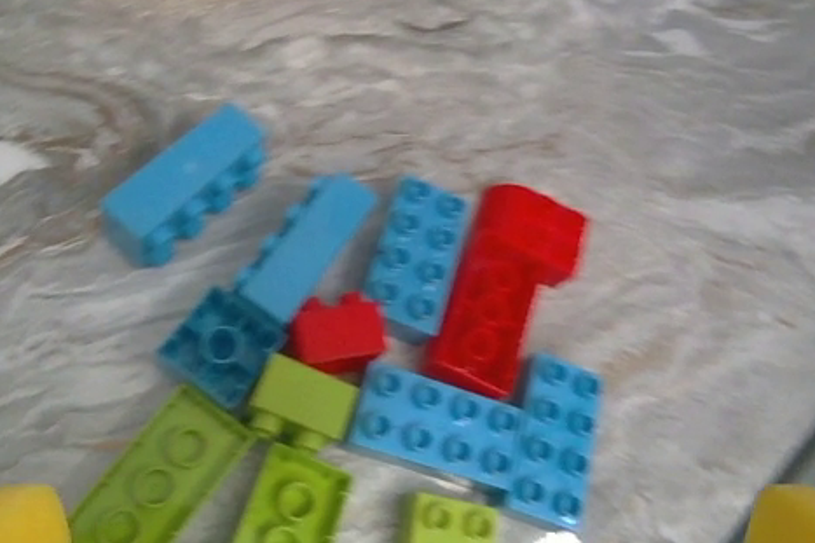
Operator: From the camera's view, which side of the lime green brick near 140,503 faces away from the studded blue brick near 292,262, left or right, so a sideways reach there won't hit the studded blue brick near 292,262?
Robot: Left
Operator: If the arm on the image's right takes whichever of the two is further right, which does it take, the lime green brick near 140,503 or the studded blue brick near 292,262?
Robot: The studded blue brick
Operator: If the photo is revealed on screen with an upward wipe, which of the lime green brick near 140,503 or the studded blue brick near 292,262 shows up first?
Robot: The lime green brick
